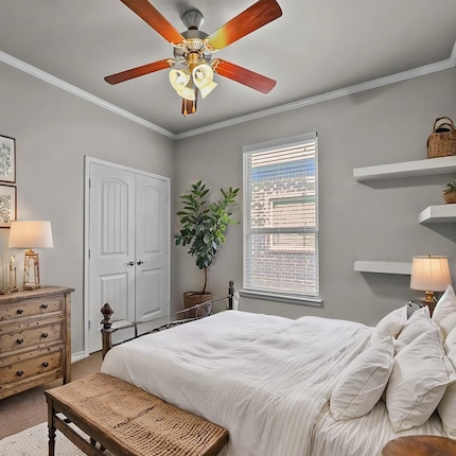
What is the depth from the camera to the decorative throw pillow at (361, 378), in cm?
135.4
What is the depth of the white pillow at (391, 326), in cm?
193.2
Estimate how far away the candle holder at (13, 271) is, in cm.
279.6
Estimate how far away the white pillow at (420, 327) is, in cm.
169.5
